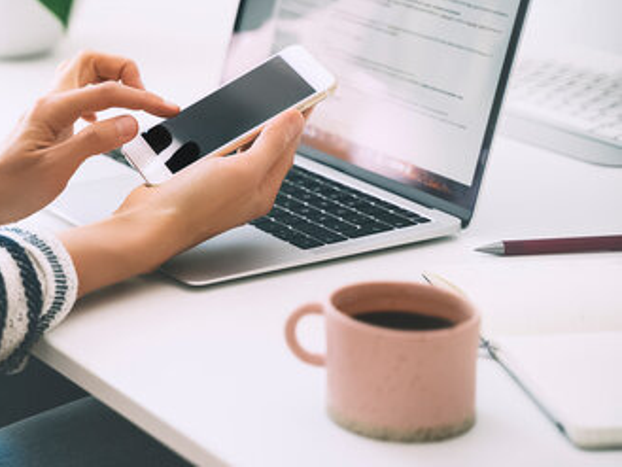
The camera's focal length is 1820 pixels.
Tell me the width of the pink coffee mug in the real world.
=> 98 mm
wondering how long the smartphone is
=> 132 mm
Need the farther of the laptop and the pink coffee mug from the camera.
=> The laptop
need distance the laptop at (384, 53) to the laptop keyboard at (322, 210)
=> 126 mm
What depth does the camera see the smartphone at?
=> 1134 mm
